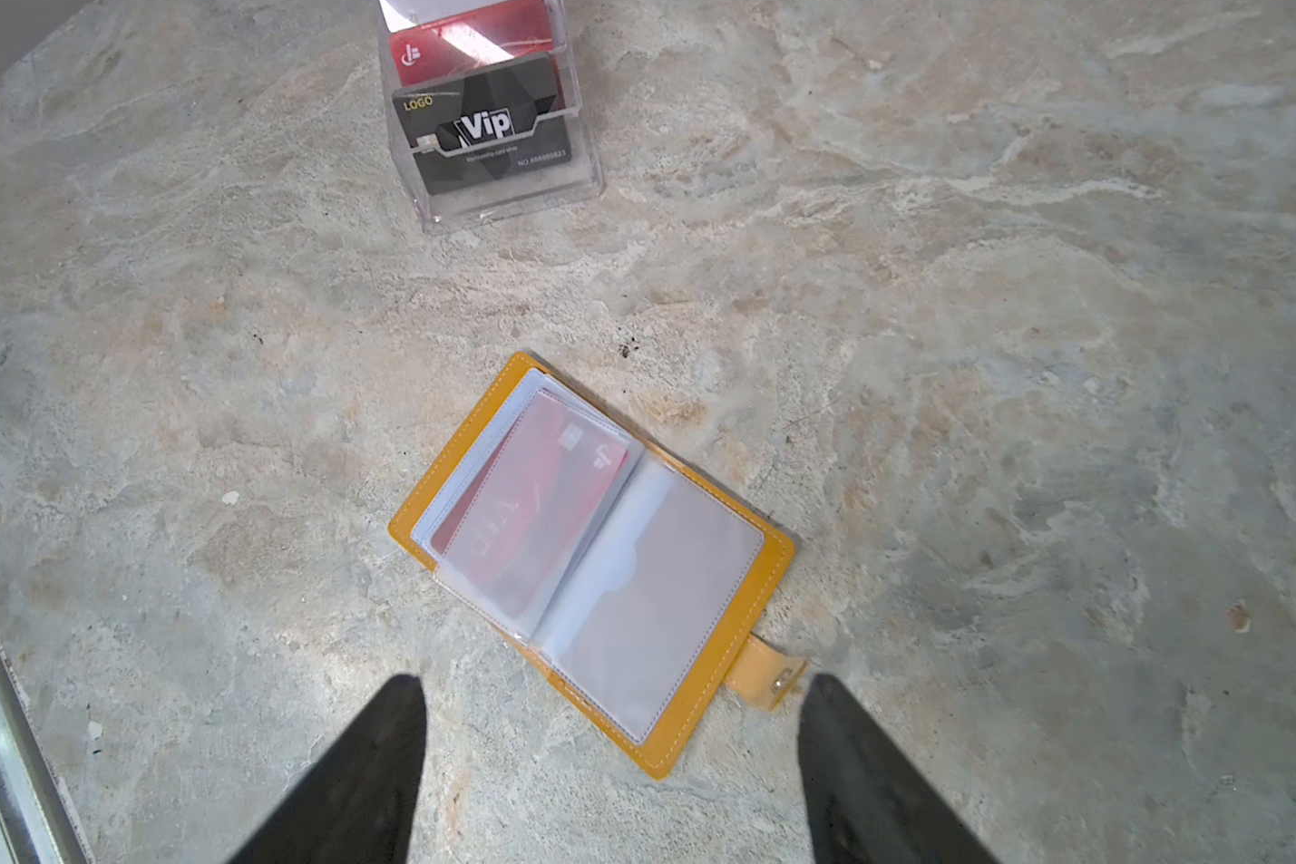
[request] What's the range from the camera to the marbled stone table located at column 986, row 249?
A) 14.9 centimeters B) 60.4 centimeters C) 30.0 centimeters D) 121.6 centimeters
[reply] C
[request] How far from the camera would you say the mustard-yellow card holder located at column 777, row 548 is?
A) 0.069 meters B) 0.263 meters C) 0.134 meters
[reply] B
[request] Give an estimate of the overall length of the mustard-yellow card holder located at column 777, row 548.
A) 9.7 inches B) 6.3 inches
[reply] B
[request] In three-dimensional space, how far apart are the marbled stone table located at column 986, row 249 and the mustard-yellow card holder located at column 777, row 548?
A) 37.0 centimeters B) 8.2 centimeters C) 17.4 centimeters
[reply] C
